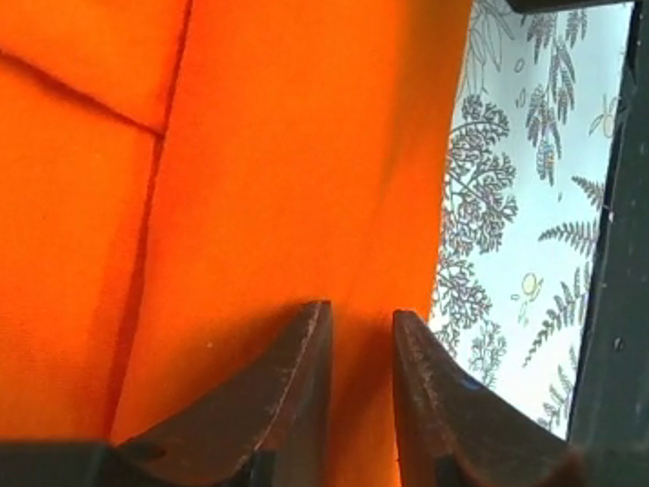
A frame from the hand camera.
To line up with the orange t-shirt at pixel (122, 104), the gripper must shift left.
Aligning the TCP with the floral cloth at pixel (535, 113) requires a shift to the right.
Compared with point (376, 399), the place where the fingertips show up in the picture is higher.
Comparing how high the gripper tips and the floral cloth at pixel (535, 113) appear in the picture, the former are lower.
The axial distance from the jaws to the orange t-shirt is 24 millimetres.
